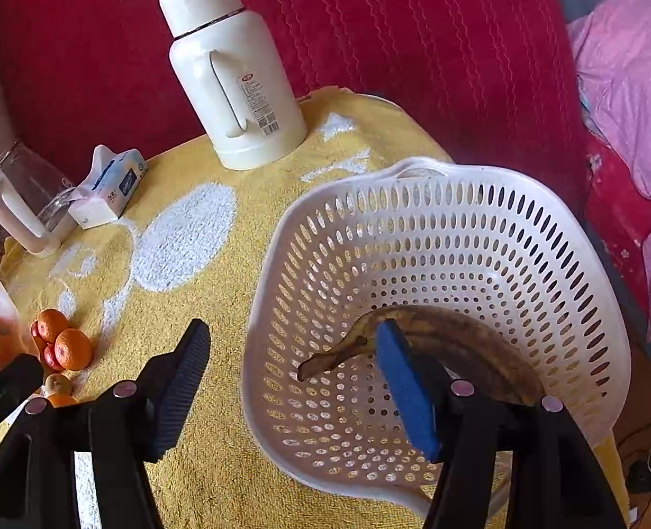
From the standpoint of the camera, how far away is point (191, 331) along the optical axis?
106 millimetres

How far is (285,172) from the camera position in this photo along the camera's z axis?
34.3cm

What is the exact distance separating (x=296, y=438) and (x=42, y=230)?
0.500 m

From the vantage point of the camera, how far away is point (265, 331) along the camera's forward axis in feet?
0.486

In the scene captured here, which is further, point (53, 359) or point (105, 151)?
point (105, 151)

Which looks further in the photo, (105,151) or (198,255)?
(105,151)

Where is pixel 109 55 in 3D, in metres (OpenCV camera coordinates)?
(-0.559, -0.552, 0.584)

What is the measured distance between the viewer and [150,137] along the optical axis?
74.1 cm

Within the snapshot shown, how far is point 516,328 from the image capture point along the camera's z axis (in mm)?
170

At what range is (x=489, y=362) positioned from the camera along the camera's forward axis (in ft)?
0.467

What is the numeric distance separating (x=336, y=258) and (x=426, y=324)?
73mm

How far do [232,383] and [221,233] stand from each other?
15.6 cm

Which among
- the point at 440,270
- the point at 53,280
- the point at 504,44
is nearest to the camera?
the point at 440,270

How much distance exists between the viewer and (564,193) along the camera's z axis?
82.5 centimetres

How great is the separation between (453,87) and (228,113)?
2.089ft

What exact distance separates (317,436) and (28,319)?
43.3cm

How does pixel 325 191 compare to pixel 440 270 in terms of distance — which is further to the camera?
pixel 440 270

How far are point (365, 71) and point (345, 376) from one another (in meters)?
0.722

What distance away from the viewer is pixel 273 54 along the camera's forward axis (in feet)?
1.023

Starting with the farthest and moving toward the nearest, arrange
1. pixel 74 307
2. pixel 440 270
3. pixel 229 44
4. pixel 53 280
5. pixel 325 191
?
1. pixel 53 280
2. pixel 74 307
3. pixel 229 44
4. pixel 440 270
5. pixel 325 191

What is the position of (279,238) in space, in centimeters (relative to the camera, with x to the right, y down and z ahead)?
(-2.5, -1.4, 17.7)

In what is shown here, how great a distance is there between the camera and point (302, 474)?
3.79 inches

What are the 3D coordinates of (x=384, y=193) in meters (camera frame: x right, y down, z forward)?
(0.036, -0.042, 0.191)
